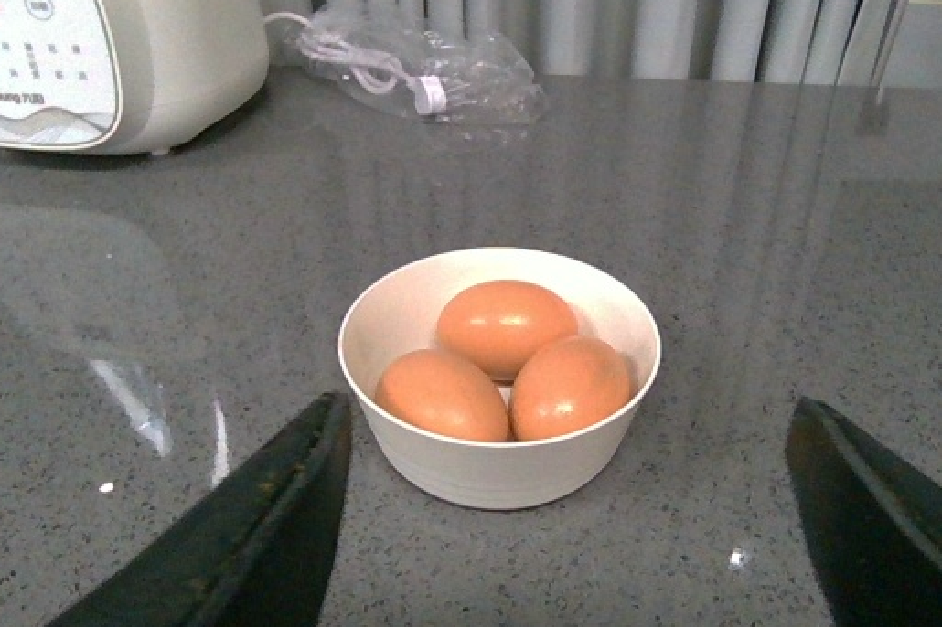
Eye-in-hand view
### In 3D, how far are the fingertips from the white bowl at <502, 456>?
13.5cm

